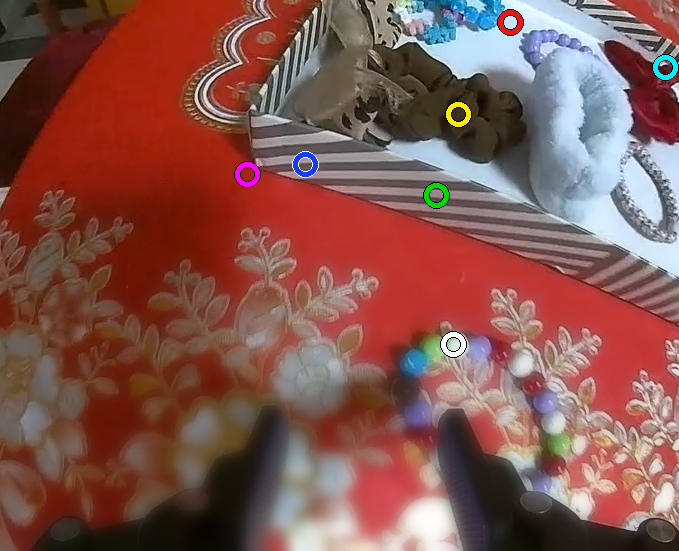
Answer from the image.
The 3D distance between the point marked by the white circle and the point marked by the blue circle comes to 0.088 m.
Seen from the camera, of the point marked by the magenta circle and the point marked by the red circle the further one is the point marked by the red circle.
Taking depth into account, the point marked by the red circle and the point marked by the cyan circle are 0.125 m apart.
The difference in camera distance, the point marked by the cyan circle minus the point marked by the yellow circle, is 0.052 m.
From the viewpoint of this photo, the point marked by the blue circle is 0.166 m away.
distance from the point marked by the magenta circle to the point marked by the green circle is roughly 0.080 m
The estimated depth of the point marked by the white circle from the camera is 0.152 m.
